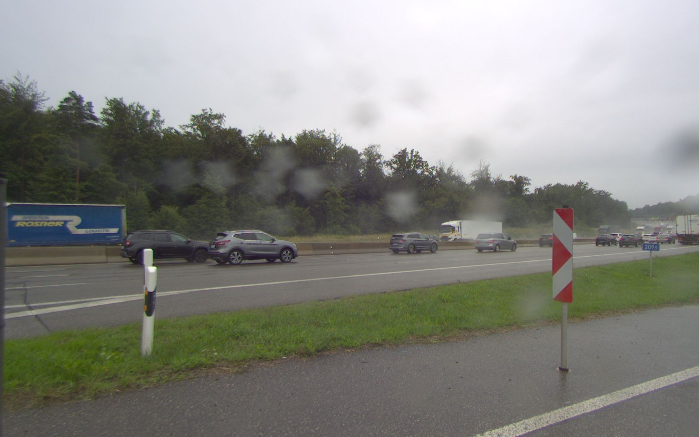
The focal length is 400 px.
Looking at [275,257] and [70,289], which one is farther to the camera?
[275,257]

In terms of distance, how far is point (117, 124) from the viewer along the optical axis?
7579 centimetres

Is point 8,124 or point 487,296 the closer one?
point 487,296

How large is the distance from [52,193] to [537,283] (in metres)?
68.4

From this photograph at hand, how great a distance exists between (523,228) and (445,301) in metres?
3.60

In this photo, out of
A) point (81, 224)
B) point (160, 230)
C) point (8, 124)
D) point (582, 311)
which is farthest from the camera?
point (8, 124)

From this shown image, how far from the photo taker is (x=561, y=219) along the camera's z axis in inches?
171

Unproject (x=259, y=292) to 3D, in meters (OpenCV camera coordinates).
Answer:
(-1.78, 1.42, 8.06)

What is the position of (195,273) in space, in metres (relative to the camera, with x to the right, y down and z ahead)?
(-4.67, 1.61, 12.40)

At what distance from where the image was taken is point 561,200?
447 cm

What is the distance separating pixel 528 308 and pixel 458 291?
1.53 m

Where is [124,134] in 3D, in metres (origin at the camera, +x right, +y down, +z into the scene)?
(-44.39, -15.89, 81.92)

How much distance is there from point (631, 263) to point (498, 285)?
9994 millimetres

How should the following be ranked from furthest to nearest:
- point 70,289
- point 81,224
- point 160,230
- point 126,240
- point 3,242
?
point 160,230 > point 81,224 > point 126,240 > point 70,289 > point 3,242

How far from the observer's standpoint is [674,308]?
738cm

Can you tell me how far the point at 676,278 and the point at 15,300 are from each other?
17.1 m

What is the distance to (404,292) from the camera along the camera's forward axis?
26.0 feet

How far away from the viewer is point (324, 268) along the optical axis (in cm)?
1385

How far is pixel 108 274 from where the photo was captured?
12.6 meters

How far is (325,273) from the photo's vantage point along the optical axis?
1186 cm

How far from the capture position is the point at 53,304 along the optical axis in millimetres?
6908

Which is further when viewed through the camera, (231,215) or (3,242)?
(231,215)

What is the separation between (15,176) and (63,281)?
246ft
